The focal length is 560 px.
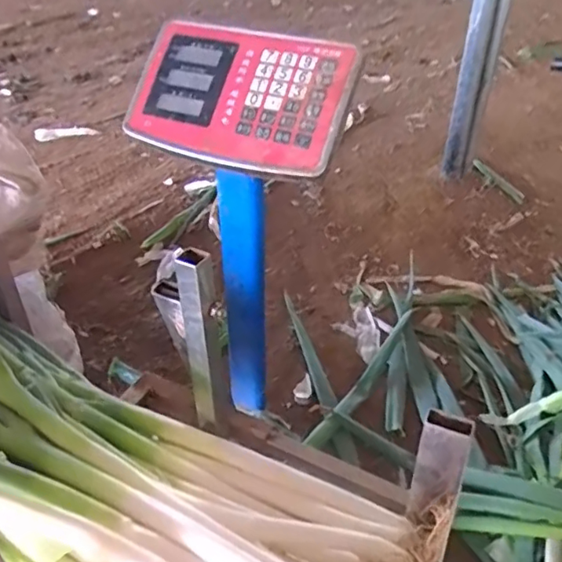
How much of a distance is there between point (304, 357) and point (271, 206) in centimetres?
73.5

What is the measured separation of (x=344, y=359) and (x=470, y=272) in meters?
0.52

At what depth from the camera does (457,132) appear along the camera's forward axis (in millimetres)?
1737

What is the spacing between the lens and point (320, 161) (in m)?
0.56

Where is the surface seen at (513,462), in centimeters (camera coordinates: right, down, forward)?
(39.9, 31.2, 95.9)

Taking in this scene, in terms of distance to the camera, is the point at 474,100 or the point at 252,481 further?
the point at 474,100

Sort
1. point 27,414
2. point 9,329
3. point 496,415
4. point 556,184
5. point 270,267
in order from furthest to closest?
point 556,184, point 270,267, point 496,415, point 9,329, point 27,414

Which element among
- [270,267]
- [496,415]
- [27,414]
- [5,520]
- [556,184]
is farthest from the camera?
[556,184]

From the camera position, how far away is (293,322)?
50.86 inches

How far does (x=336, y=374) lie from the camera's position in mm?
1170

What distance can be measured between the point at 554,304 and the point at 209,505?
1.09 meters

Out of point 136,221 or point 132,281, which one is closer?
point 132,281

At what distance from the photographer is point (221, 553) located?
1.572 ft

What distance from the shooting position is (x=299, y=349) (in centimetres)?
121.9

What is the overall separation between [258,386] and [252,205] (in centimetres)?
31.2

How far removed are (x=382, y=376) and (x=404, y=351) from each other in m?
0.09

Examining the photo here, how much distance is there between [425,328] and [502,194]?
0.72m

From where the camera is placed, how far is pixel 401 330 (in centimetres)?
122.5

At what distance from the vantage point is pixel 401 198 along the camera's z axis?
1770 millimetres

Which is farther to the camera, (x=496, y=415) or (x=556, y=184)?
(x=556, y=184)

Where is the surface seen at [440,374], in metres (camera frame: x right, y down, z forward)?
(0.327, 0.191, 1.145)

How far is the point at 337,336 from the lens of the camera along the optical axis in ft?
4.11

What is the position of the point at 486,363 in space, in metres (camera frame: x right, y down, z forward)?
(0.438, 0.175, 1.193)
